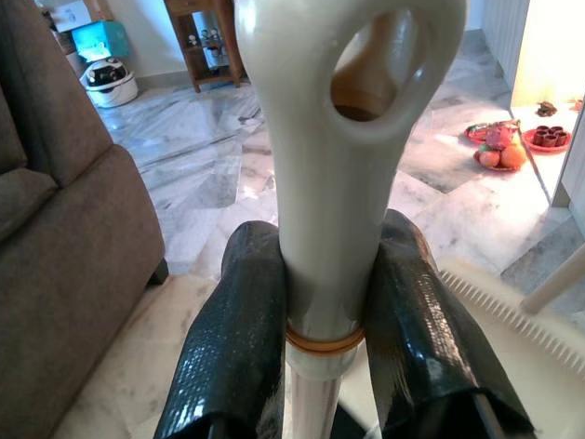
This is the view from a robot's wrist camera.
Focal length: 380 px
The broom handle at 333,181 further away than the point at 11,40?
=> no
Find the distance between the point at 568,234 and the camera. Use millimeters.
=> 1013mm
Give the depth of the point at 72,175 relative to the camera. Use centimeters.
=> 82.3cm
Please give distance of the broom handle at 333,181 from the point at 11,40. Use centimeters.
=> 96.9cm
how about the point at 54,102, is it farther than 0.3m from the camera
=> yes
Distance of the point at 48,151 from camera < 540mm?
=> no
